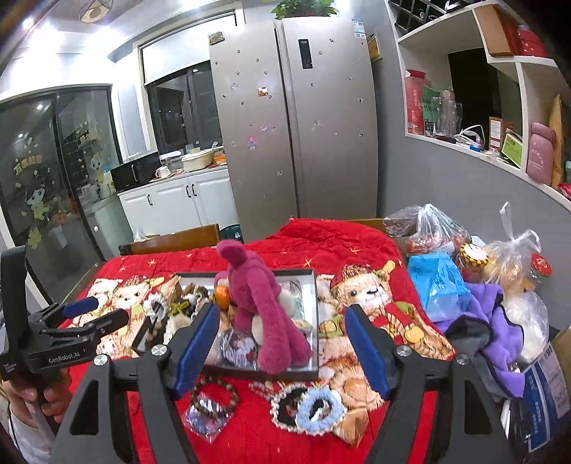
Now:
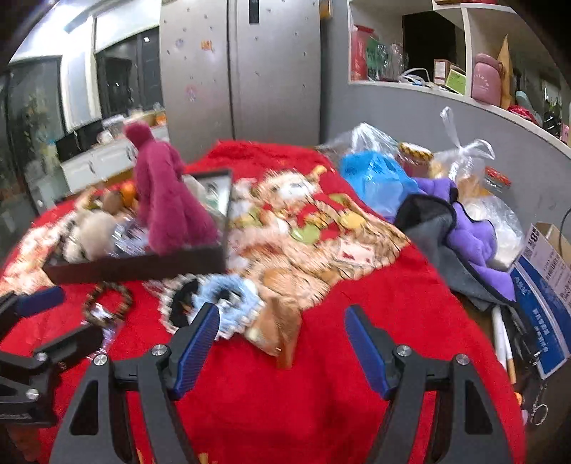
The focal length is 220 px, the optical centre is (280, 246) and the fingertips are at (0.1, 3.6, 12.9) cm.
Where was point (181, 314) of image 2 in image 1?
[287, 415]
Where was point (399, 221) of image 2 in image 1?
[450, 333]
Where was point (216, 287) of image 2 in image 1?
[314, 400]
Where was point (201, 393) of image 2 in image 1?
out of view
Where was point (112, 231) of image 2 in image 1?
[218, 344]
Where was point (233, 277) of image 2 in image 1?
[325, 390]
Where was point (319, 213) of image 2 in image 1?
[389, 326]
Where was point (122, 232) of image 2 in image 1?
[226, 343]
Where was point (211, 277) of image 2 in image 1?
[309, 391]
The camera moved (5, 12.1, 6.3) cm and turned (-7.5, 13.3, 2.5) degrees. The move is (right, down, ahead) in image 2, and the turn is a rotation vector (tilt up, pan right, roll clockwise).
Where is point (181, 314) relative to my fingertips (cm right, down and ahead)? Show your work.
Match in image 1: (287, 415)
Lens distortion: too large to triangulate
Depth by eye ≈ 16.9 cm
Right of the camera ≈ -8.6 cm
Down from the camera ≈ 5.8 cm
Offset = (right, down, depth) - fingertips = (-8.6, 5.8, 16.9) - (0.1, 3.6, 12.9) = (-8.7, 2.2, 4.0) cm
Between the fingers? no
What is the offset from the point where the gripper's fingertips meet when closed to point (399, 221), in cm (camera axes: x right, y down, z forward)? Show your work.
Match in image 1: (450, 333)
Lens distortion: too large to triangulate
Depth by eye ≈ 25.4 cm
Right of the camera ≈ 15.3 cm
Down from the camera ≈ -3.2 cm
Offset = (right, down, depth) - fingertips = (15.3, -3.2, 25.4) - (0.1, 3.6, 12.9) = (15.2, -6.8, 12.5) cm
Between the fingers? no
